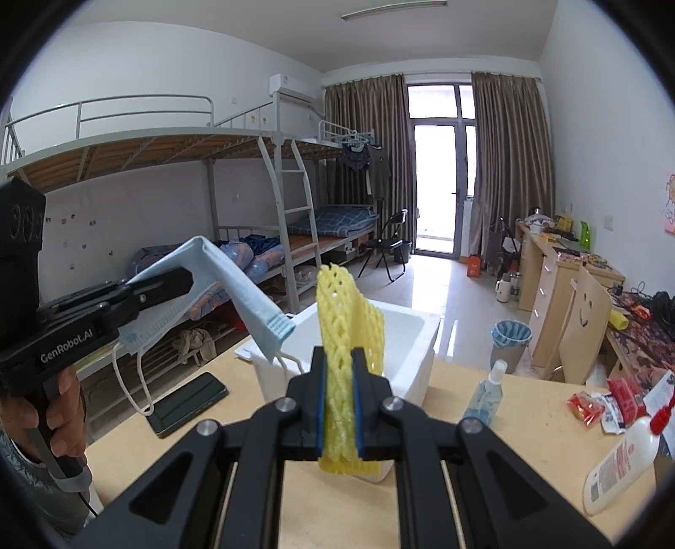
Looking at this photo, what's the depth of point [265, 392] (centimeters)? 27.8 cm
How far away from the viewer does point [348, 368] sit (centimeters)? 10.2 cm
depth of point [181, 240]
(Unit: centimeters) 209.8 cm
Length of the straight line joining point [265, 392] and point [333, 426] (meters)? 0.216 m
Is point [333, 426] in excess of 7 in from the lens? no
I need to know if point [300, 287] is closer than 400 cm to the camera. yes
